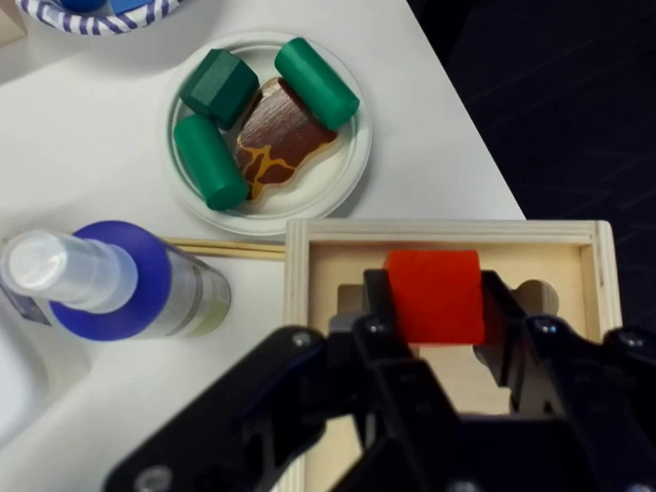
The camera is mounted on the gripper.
What's the range from the camera to the worktop at <430, 170>? Measure in inches. 14.3
If I'm looking through this camera, how far away is the plate at <314, 195>? Measure in inches. 13.9
What's the camera depth reading for point <327, 297>? Measure in inches. 8.6
Find the distance between point <342, 139> and the camera. Measure in inches. 14.2
Report the point-to-point distance between point <556, 406> and the plate at <314, 195>. Measure in inches. 10.8
Which sits closer to the camera, point <556, 406> or point <262, 109>, in this frame? point <556, 406>
Which of point <488, 88> and point <360, 98> is the camera farther from? point <488, 88>
Checking: how far is point <82, 22> from my camera right now? Measure in inches. 13.4
